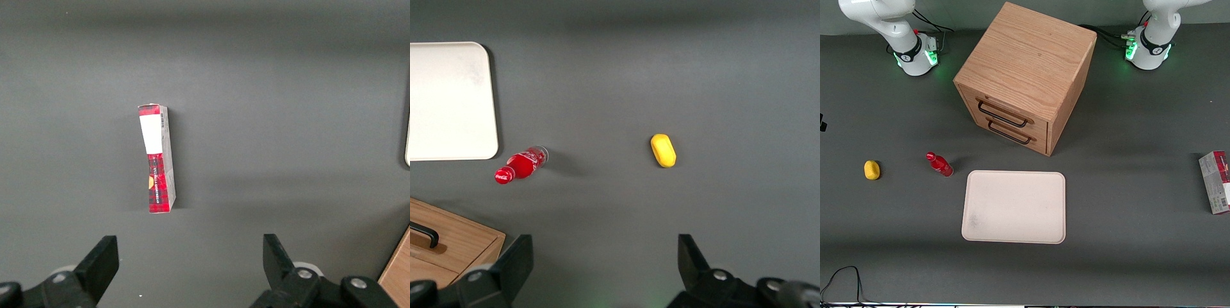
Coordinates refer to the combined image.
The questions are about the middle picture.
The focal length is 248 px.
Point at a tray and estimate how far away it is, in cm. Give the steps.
Location: (448, 102)
Endpoints: (452, 42), (454, 160)
Size in pixels = sqrt((454 - 452)^2 + (160 - 42)^2) = 118 px
Actual size ≈ 27.1 cm
Distance = focal length * actual size / size in pixels = 248 * 27.1 / 118 = 57.0 cm
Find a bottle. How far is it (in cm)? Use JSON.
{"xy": [520, 164], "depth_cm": 46.9}
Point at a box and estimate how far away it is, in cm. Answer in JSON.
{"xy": [448, 247], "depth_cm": 52.0}
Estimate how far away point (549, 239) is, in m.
0.639
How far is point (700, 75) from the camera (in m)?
0.564
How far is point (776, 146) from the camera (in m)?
0.595
